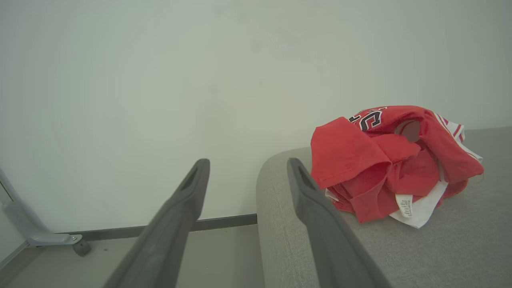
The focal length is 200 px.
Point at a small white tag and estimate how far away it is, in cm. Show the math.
Location: (405, 201)
Edges: (403, 216), (404, 194)
Apparent size = √((404 - 403)² + (216 - 194)²) = 22 px
Physical size ≈ 2.8 cm
Depth = focal length × physical size / apparent size = 200 × 2.8 / 22 = 25.5 cm
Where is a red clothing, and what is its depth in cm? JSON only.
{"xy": [351, 160], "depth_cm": 27.1}
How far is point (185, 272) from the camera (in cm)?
62.7
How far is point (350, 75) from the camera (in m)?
0.552
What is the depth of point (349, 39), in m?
0.512
